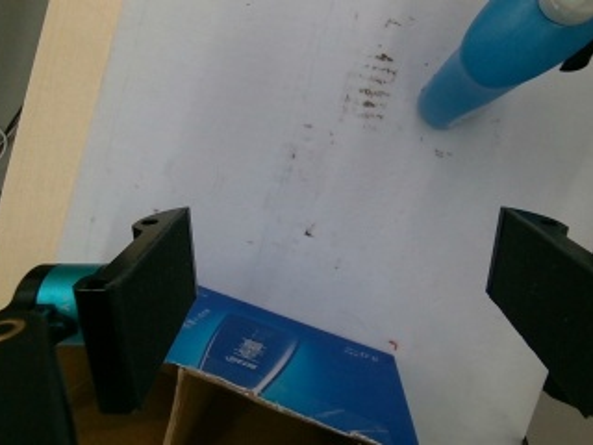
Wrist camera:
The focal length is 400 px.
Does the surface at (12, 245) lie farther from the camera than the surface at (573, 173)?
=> Yes
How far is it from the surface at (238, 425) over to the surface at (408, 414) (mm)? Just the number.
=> 195
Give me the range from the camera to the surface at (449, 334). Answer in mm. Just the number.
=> 382
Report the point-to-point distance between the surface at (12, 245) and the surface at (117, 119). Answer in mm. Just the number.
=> 189
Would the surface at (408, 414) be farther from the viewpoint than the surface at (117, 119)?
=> No
